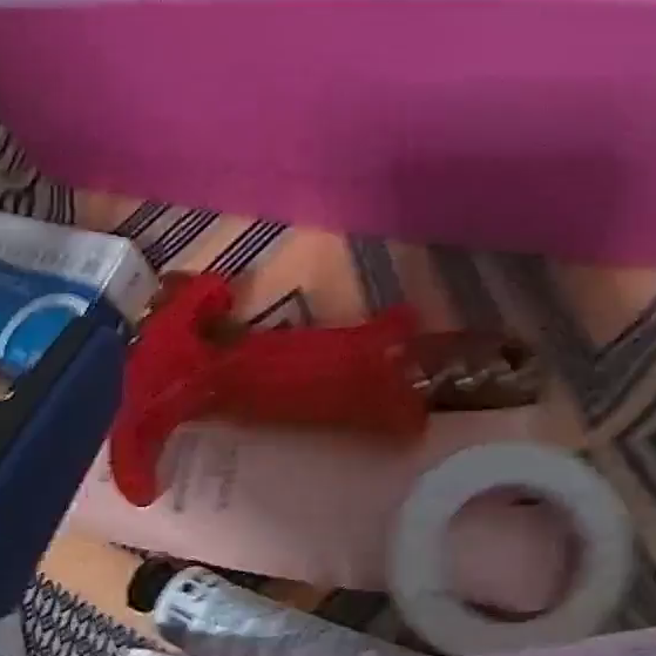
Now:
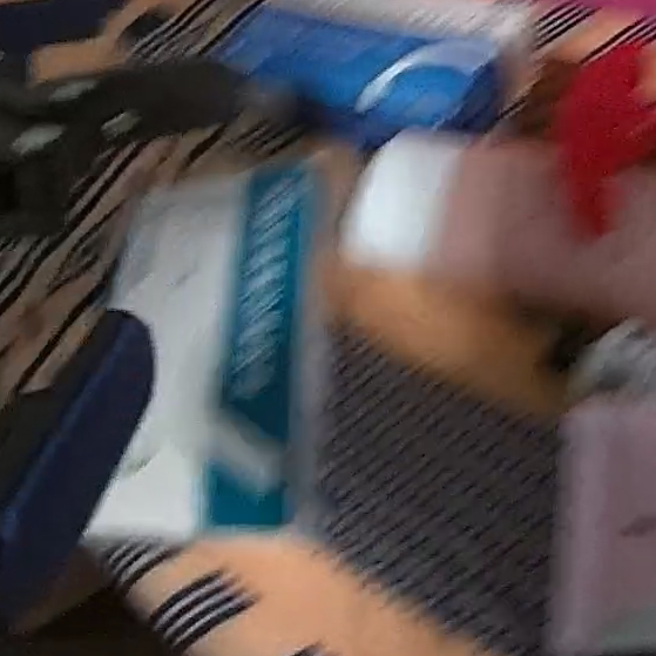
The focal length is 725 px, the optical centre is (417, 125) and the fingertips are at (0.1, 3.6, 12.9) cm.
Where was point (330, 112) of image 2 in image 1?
out of view
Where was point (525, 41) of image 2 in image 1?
[138, 266]
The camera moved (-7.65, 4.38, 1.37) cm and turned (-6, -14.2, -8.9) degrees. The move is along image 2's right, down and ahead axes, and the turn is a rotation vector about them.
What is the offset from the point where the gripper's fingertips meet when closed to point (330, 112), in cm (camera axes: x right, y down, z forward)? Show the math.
In image 1: out of view, so can't triangulate
Estimated depth: about 24.1 cm
Right of the camera = (x - centre x) * depth / focal length = (330 - 417) * 24.1 / 725 = -2.9 cm
Down from the camera = (y - centre y) * depth / focal length = (112 - 125) * 24.1 / 725 = -0.4 cm
From the fingertips = (right, down, depth) - fingertips = (-2.9, -0.4, 24.1) - (0.1, 3.6, 12.9) = (-3.0, -4.0, 11.2) cm
Between the fingers? no
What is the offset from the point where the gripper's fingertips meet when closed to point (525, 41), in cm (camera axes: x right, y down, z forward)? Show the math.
In image 1: (138, 266)
Lens distortion: too large to triangulate
Estimated depth: about 24.7 cm
Right of the camera = (x - centre x) * depth / focal length = (525 - 417) * 24.7 / 725 = 3.7 cm
Down from the camera = (y - centre y) * depth / focal length = (41 - 125) * 24.7 / 725 = -2.9 cm
From the fingertips = (right, down, depth) - fingertips = (3.7, -2.9, 24.7) - (0.1, 3.6, 12.9) = (3.6, -6.5, 11.8) cm
Between the fingers? no
